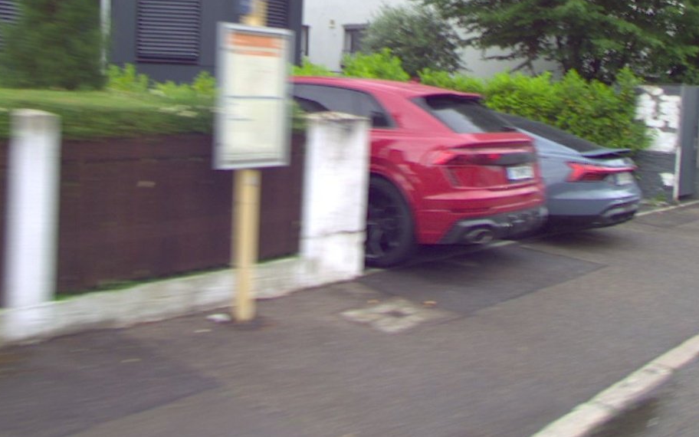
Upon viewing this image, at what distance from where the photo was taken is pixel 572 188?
831cm

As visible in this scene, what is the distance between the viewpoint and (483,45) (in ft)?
61.4

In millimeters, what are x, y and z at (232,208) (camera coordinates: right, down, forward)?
(-814, -64, 5246)

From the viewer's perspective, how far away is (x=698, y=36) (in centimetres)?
1741

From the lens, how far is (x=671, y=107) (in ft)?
43.5

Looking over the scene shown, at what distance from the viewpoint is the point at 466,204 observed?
6.40m

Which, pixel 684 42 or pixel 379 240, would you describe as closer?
pixel 379 240

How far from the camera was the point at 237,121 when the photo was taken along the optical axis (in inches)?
189

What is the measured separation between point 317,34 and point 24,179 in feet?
70.2

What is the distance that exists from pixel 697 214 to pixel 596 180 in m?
4.42

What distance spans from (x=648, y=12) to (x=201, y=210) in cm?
1223

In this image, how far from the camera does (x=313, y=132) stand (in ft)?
19.1

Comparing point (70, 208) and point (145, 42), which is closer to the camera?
point (70, 208)

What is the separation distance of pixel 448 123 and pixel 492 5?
10.5 metres

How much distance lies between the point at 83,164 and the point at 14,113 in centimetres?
79

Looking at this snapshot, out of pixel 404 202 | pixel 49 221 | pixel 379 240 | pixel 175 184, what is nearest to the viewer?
pixel 49 221

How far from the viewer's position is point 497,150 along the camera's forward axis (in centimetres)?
665

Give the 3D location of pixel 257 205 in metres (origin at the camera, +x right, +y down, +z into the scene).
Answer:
(-0.62, -0.08, 5.02)

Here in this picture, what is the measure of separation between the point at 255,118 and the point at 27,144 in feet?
4.80

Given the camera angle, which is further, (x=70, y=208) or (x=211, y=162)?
(x=211, y=162)

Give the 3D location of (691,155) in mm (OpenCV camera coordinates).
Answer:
(5652, -1048, 13212)

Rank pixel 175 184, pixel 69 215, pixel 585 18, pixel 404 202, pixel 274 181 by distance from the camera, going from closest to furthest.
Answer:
pixel 69 215 → pixel 175 184 → pixel 274 181 → pixel 404 202 → pixel 585 18

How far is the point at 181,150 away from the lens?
4.84 meters
